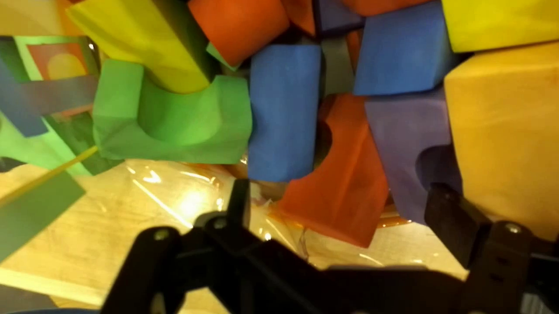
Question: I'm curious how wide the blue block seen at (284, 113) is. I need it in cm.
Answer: 3.3 cm

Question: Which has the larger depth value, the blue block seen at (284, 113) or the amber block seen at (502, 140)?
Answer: The blue block

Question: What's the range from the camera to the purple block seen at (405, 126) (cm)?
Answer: 14.0 cm

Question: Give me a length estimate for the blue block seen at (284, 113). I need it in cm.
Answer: 7.0 cm

